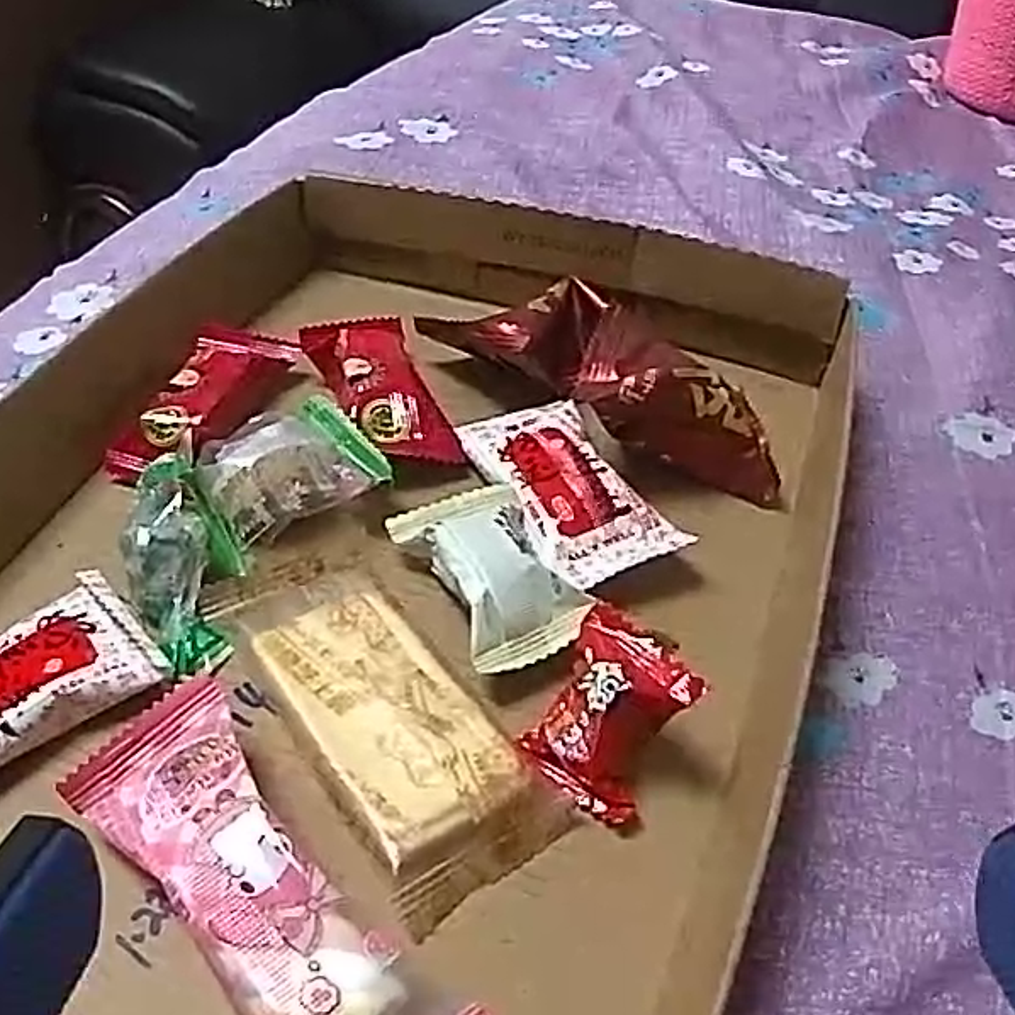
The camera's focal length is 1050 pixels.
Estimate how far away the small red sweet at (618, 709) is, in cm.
22.3
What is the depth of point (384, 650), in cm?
23.1
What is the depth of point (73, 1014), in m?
0.171
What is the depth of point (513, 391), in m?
0.328
